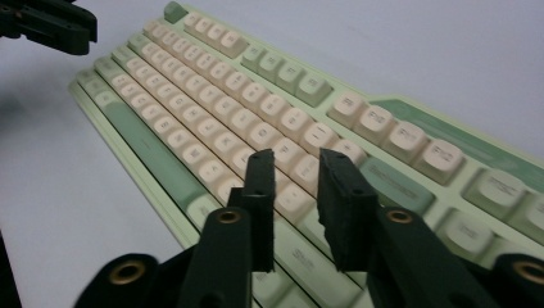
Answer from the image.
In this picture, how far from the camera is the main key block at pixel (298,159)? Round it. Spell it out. sixteen centimetres
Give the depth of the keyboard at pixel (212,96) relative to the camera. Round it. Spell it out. twenty centimetres
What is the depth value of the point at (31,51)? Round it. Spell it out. thirty-five centimetres
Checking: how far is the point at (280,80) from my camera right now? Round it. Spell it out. nineteen centimetres
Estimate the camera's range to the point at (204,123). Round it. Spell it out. nineteen centimetres
